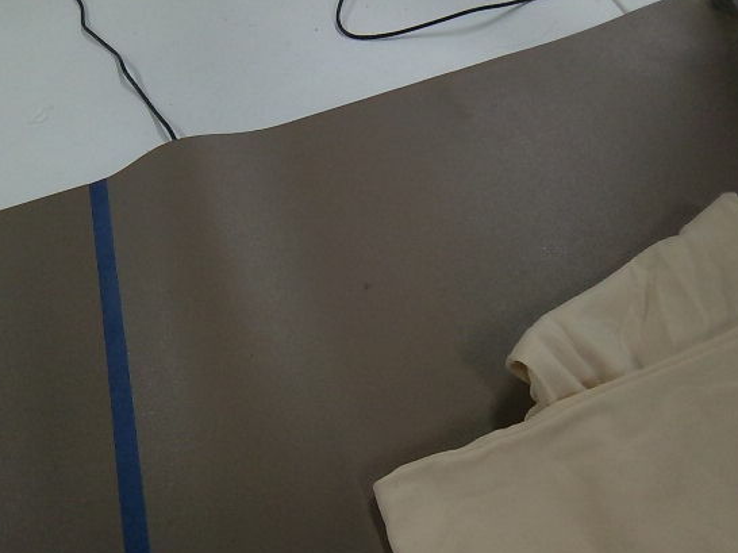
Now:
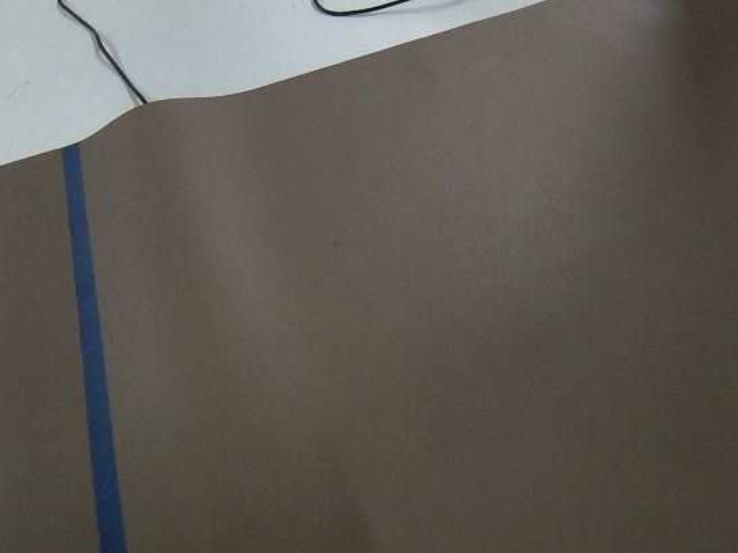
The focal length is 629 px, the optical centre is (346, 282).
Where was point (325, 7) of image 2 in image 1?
[348, 30]
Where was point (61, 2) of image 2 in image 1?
[85, 24]
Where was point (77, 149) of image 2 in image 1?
[105, 184]
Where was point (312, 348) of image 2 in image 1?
[345, 396]
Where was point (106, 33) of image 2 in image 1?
[129, 57]
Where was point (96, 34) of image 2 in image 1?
[120, 58]
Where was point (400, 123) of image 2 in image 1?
[431, 161]
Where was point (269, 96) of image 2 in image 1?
[298, 131]
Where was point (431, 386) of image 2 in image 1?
[467, 438]
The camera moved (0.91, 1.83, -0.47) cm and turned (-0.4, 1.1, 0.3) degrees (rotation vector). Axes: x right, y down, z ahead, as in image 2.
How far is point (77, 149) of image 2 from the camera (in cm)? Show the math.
Same point in image 1: (105, 184)
Lens distortion: small
Corrected for the turn = (105, 184) rotated by (0.4, -1.1, -0.3) degrees = (90, 180)
Parallax in y = 180 - 149 = 31 px
Pixels from centre = 180 - 282 = -102 px
Depth = (focal length · move down - pixels from centre · move ahead) / parallax = (629 · 1.83 - (-102) · (-0.47)) / 31 = (1151.07 - 47.94) / 31 = 1103.13 / 31 = 35.6 cm
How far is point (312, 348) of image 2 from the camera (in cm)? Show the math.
Same point in image 1: (345, 396)
Lens distortion: small
Corrected for the turn = (345, 396) rotated by (0.4, -1.1, -0.3) degrees = (334, 392)
Parallax in y = 392 - 348 = 44 px
Pixels from centre = 392 - 282 = 110 px
Depth = (focal length · move down - pixels from centre · move ahead) / parallax = (629 · 1.83 - 110 · (-0.47)) / 44 = (1151.07 - (-51.7)) / 44 = 1202.77 / 44 = 27.3 cm
